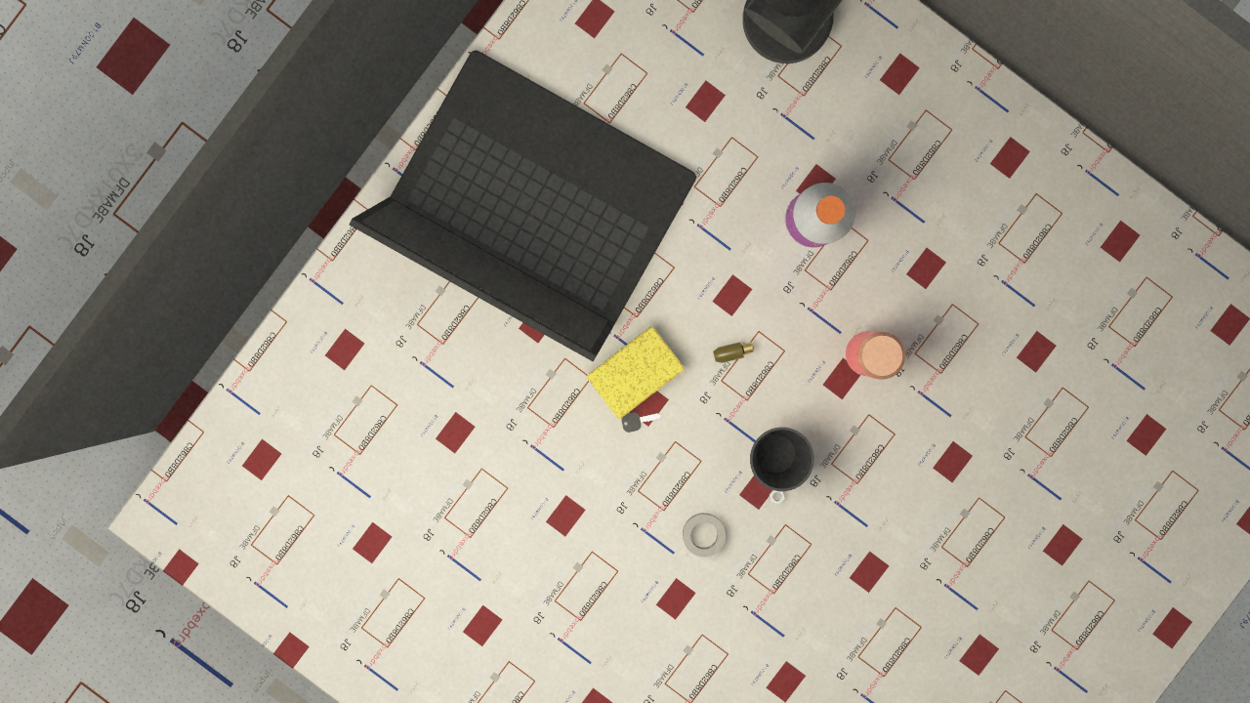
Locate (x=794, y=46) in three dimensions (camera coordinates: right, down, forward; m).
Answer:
(0.187, -0.337, 2.173)

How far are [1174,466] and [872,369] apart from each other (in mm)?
415

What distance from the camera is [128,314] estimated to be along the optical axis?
2.349m

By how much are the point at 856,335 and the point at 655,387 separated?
244 mm

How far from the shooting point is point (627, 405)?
228.8 cm

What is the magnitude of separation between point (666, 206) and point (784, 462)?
1.091 feet

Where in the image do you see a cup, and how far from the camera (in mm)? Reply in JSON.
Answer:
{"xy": [781, 459], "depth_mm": 2323}

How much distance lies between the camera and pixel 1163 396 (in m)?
2.326

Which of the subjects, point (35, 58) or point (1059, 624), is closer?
point (1059, 624)

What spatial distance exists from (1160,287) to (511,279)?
76.7cm

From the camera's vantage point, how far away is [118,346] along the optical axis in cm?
241.6

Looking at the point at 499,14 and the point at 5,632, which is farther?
the point at 5,632

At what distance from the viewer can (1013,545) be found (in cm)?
232.9

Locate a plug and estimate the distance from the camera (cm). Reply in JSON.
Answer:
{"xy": [732, 351], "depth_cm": 230.6}

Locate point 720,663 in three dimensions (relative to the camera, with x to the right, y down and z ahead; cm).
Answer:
(11.3, 37.0, 233.2)

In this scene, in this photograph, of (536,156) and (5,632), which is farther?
(5,632)

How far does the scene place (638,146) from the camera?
230.9 cm

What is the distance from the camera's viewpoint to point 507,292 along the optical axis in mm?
2183

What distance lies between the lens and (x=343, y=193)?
119.57 inches
